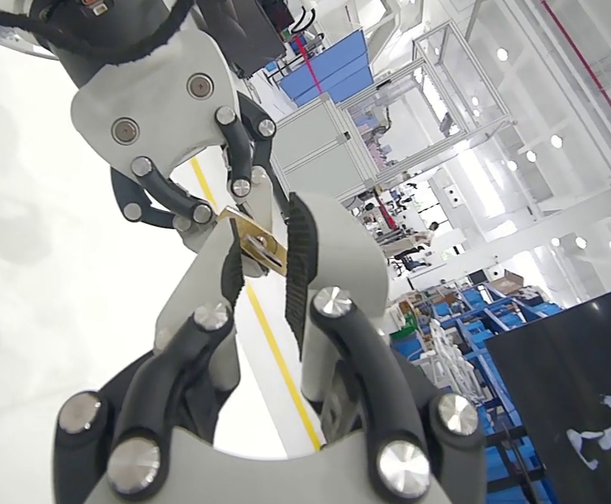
How much distance separates the camera from the padlock @ column 259, row 247, in cm? A rough figure will do.

Approximately 16 cm.

Looking at this photo, what's the depth of the surface at column 572, row 57, in cm? A rough figure will do.

It's about 498 cm away.

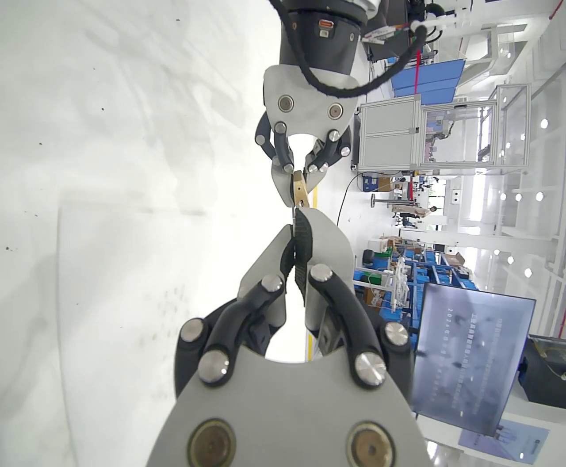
How much distance separates the camera from the surface at column 72, row 227, in cm? A rough figure will do.

Approximately 17 cm.

Looking at this photo, what's the depth of the surface at column 184, row 313, in cm? A rough figure will do.

It's about 27 cm away.

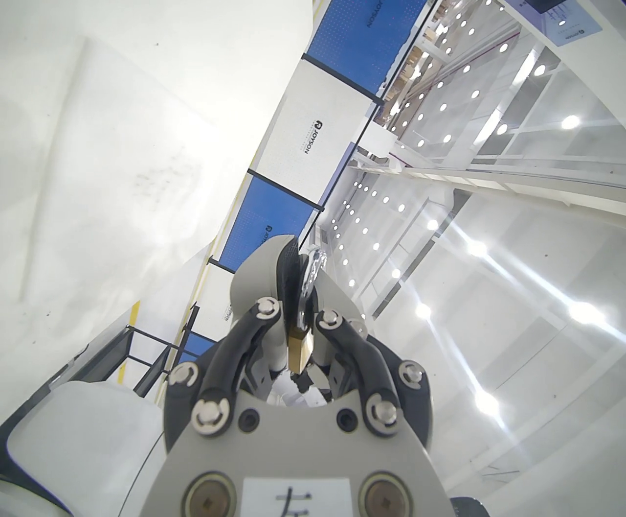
How much distance separates the camera from the surface at column 443, row 171, in cm? A rough figure will do.

Approximately 713 cm.

Looking at this photo, what's the depth of the surface at column 492, row 288, in cm? A rough figure will do.

It's about 559 cm away.

